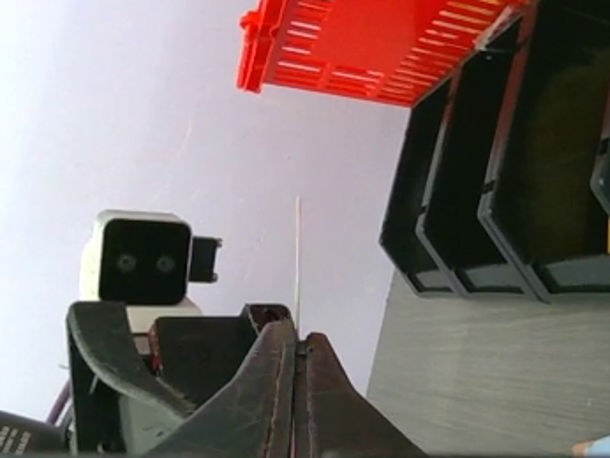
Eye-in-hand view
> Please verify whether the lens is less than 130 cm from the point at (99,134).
Yes
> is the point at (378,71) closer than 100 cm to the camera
Yes
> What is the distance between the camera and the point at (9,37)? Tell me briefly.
The depth is 88.3 cm.
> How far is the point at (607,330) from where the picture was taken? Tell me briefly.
About 37.9 cm from the camera.
